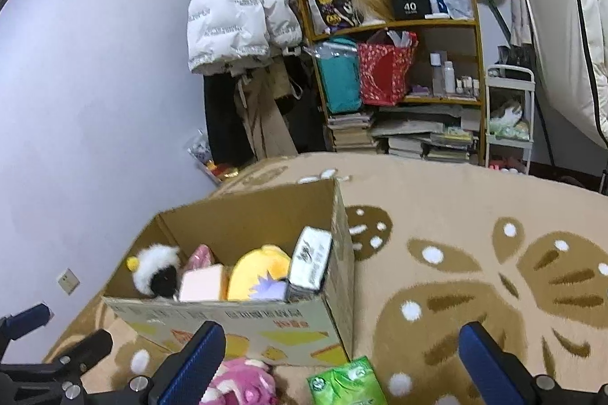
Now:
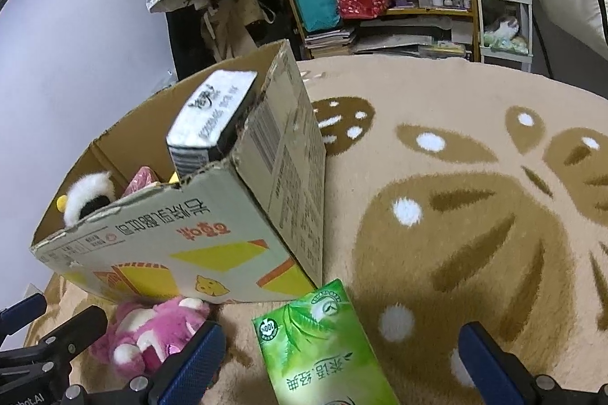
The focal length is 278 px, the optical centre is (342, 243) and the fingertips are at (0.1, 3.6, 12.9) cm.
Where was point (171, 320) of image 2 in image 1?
[247, 374]
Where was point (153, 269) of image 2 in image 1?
[236, 338]
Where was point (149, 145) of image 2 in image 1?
[212, 231]
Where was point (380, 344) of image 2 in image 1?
[389, 396]
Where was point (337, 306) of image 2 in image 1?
[364, 372]
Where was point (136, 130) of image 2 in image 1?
[202, 218]
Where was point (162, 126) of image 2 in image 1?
[226, 221]
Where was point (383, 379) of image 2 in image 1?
out of view
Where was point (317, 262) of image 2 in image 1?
[350, 342]
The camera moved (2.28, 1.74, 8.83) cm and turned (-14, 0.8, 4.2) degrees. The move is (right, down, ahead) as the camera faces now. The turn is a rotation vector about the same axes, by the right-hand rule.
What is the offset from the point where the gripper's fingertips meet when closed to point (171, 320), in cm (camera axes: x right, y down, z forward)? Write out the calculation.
Match in image 1: (247, 374)
Lens distortion: too large to triangulate
Depth by eye ≈ 13.1 cm
Right of the camera ≈ -9.7 cm
Down from the camera ≈ 4.3 cm
From the fingertips = (right, down, depth) - fingertips = (-9.7, 4.3, 13.1) - (0.1, 3.6, 12.9) = (-9.8, 0.7, 0.2) cm
Between the fingers? no
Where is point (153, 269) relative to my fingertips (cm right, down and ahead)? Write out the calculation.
Match in image 1: (236, 338)
Lens distortion: too large to triangulate
Depth by eye ≈ 13.5 cm
Right of the camera ≈ -11.1 cm
Down from the camera ≈ 1.5 cm
From the fingertips = (right, down, depth) - fingertips = (-11.1, 1.5, 13.5) - (0.1, 3.6, 12.9) = (-11.2, -2.1, 0.6) cm
Between the fingers? no
